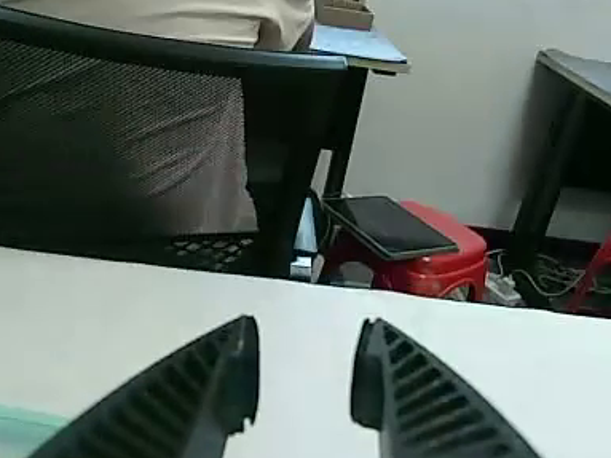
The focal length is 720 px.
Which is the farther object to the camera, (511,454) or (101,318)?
(101,318)

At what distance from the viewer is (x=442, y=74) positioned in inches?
85.98

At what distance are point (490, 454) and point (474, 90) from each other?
7.250 ft

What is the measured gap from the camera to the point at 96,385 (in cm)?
45.7

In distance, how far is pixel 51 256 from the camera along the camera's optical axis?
574 mm

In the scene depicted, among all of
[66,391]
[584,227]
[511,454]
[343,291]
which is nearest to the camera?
[511,454]

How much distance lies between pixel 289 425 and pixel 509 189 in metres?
2.013

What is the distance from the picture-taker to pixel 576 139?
79.81 inches

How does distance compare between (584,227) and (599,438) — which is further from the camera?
(584,227)

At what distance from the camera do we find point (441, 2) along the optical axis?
209.5 centimetres

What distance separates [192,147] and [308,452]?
421 mm

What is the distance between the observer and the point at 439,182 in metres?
2.337

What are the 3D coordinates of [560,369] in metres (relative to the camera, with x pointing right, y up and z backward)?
(0.203, -0.111, -0.577)

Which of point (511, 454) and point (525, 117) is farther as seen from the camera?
point (525, 117)

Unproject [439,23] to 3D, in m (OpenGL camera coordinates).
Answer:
(0.394, 0.605, -2.120)

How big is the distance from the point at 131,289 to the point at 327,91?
31.4cm

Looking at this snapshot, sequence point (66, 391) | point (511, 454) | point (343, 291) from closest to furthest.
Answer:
point (511, 454), point (66, 391), point (343, 291)

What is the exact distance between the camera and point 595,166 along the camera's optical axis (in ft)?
6.781

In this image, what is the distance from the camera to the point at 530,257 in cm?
217.7

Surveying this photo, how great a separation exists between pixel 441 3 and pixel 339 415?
1.834 metres

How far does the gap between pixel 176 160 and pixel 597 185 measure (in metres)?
1.640

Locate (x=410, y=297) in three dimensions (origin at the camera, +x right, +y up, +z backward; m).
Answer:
(0.092, -0.060, -0.631)

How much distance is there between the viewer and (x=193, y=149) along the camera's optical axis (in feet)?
2.553
